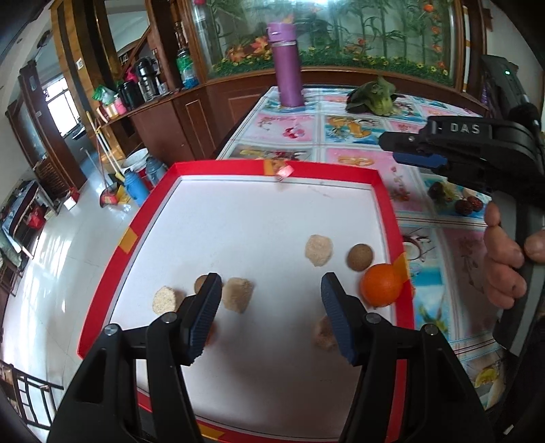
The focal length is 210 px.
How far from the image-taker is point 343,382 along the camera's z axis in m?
0.11

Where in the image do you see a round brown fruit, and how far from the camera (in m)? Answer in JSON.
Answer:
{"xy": [359, 256], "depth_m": 0.157}

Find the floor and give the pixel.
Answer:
(68, 273)

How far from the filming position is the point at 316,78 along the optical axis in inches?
39.51

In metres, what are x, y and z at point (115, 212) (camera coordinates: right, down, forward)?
(-1.434, -0.117, 1.564)

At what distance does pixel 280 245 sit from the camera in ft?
0.62

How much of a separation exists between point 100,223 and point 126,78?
4.413 ft

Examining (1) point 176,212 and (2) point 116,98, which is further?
(2) point 116,98

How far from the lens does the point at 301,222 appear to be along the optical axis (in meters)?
0.21

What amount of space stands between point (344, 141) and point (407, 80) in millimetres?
1167

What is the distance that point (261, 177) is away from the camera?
0.25m

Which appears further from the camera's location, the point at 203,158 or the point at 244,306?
the point at 203,158

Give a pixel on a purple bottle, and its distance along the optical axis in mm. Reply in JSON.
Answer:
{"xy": [288, 65], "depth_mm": 374}

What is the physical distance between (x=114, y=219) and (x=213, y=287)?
1.94 m

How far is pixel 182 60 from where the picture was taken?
3.079 feet

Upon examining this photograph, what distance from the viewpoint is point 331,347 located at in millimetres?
127

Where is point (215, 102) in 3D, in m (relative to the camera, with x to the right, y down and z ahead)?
(-0.370, -0.831, 1.218)

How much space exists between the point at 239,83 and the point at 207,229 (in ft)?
4.15

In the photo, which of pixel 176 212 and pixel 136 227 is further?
pixel 176 212

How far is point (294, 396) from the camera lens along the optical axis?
10.7 cm
